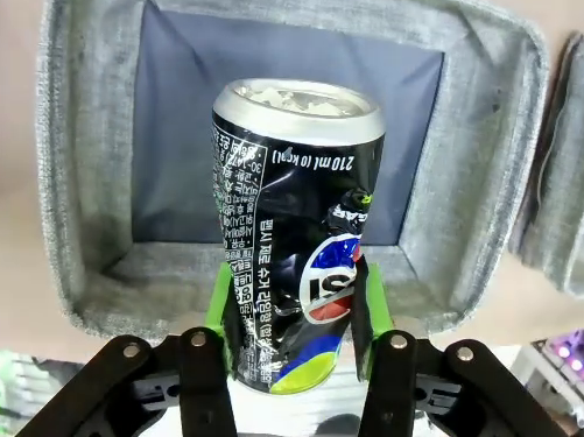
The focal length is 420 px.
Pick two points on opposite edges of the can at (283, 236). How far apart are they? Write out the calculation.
Physical size ~ 4.1 cm
Edge pixels: (223, 236), (360, 236)
Size in pixels = 360 - 223 = 137 px
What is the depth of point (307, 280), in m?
0.124
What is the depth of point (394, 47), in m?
0.272
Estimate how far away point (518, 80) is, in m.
0.240
